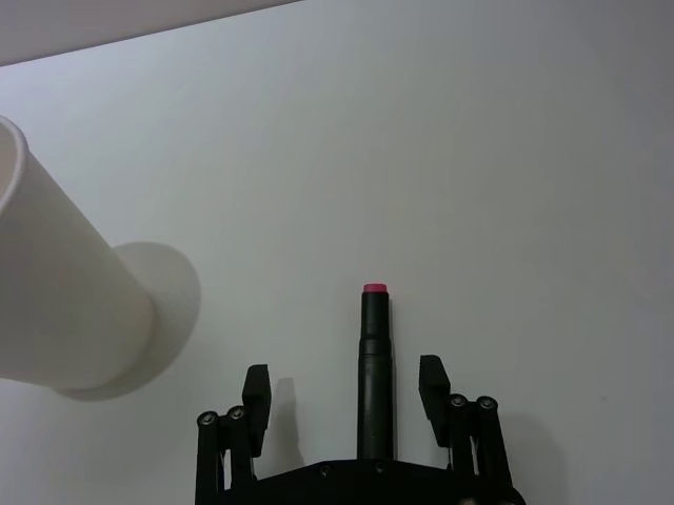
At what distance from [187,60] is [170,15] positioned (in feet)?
0.180

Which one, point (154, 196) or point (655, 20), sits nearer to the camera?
point (154, 196)

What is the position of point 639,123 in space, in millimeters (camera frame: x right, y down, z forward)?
(201, -85, 271)

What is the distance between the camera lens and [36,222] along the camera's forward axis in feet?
0.445

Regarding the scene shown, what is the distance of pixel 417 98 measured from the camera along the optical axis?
306 mm

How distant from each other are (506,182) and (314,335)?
0.152 meters

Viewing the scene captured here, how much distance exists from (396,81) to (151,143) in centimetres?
19.4

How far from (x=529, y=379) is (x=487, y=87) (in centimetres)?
21.0

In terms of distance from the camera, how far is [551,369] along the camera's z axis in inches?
8.03

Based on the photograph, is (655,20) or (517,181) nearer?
(517,181)

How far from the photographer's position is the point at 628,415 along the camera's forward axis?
0.629 feet

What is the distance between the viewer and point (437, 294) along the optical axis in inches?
9.06

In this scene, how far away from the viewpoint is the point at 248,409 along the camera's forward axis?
0.495ft

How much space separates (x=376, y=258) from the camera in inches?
9.67

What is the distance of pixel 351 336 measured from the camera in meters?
0.224

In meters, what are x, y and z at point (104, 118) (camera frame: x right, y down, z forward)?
(-0.187, -0.110, 0.335)

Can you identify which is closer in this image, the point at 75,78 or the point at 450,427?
the point at 450,427

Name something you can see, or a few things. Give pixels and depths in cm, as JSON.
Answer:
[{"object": "cup", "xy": [63, 305], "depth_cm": 15.8}]
